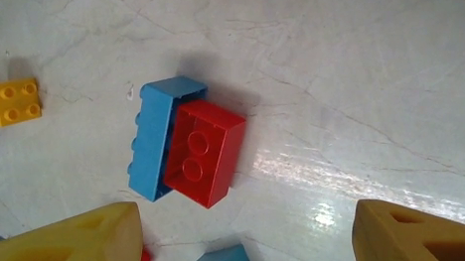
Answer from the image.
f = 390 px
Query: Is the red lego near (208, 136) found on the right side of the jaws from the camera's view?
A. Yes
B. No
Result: B. No
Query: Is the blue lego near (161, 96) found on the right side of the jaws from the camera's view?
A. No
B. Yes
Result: A. No
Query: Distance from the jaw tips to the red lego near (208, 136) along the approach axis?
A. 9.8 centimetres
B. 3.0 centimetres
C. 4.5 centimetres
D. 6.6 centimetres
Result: A. 9.8 centimetres
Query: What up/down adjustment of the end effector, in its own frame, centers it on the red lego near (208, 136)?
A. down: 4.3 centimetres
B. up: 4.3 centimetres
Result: A. down: 4.3 centimetres
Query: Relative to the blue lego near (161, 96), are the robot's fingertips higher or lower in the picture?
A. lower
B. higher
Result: A. lower
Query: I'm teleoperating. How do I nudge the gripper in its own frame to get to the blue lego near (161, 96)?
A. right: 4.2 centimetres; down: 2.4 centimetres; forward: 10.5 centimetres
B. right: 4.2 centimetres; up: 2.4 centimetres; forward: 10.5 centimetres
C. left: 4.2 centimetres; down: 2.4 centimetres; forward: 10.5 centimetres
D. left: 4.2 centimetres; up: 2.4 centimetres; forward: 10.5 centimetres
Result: C. left: 4.2 centimetres; down: 2.4 centimetres; forward: 10.5 centimetres
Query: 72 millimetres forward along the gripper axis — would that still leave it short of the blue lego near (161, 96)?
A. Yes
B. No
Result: A. Yes
